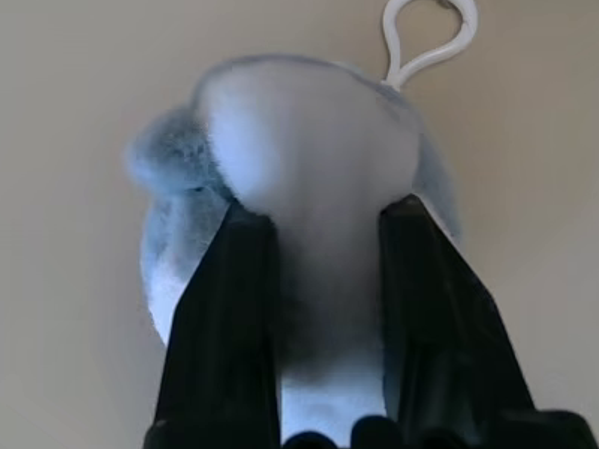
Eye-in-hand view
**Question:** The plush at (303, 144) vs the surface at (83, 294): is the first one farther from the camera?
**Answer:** No

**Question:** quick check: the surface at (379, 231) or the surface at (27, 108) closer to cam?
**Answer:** The surface at (379, 231)

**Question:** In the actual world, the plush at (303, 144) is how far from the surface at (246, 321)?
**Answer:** ~41 millimeters

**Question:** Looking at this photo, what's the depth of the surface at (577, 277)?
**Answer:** ~153 millimeters

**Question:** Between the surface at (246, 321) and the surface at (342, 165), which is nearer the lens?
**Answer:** The surface at (246, 321)

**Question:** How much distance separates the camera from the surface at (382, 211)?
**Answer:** ~113 millimeters

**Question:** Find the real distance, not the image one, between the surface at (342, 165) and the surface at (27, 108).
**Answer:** ~119 millimeters

